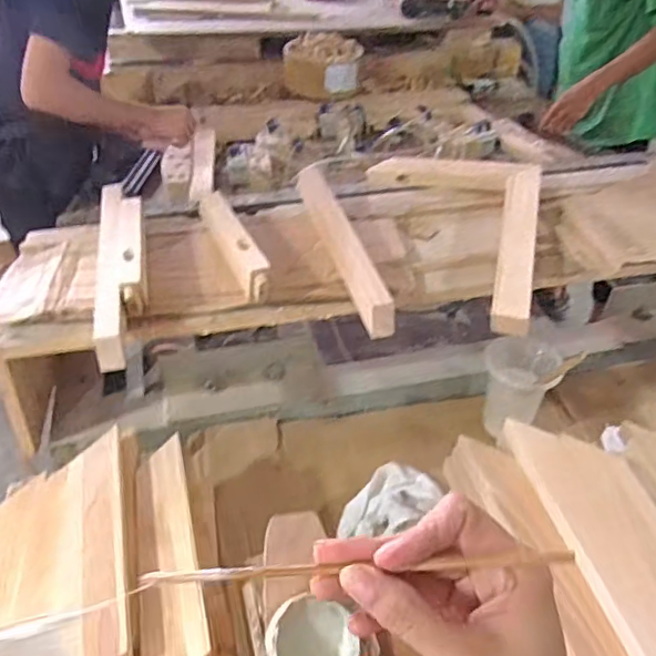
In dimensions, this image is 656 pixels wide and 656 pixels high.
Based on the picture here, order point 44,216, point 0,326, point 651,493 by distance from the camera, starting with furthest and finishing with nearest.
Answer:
1. point 44,216
2. point 0,326
3. point 651,493

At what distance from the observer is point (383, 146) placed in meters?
1.584

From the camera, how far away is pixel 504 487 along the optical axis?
0.730 metres

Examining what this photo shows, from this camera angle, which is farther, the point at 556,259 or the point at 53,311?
the point at 556,259

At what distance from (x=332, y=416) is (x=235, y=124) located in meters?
0.858

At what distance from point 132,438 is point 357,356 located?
52.71 inches

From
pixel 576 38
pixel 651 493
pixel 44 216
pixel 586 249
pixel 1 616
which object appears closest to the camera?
pixel 1 616

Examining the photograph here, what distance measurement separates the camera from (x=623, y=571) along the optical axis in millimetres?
618

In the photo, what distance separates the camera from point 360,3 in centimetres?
185.0

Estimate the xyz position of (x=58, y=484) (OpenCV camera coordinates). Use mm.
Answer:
(-298, 173, 701)

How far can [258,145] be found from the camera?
1.442 meters

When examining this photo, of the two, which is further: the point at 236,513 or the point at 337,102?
the point at 337,102

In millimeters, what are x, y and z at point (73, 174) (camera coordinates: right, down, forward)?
(-543, -327, 1355)

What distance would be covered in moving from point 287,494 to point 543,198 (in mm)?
630

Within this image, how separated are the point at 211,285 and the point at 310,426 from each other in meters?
0.279

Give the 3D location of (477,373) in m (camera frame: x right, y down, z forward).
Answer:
(0.245, 0.075, 1.042)

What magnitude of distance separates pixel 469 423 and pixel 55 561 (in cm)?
63.0

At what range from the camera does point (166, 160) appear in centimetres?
140.9

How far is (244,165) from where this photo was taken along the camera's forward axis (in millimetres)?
1397

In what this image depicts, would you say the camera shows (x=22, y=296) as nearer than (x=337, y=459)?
Yes

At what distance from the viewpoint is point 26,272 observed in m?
0.913

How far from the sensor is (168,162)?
4.598 ft

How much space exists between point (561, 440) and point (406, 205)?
0.480 m
